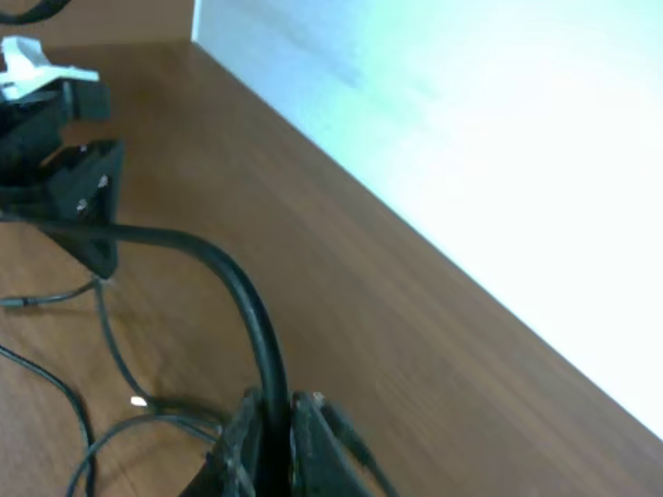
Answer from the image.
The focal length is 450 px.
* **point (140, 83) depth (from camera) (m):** 0.71
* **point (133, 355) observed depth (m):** 0.39
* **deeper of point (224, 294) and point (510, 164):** point (510, 164)
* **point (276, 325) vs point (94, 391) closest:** point (94, 391)
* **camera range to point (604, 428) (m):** 0.53
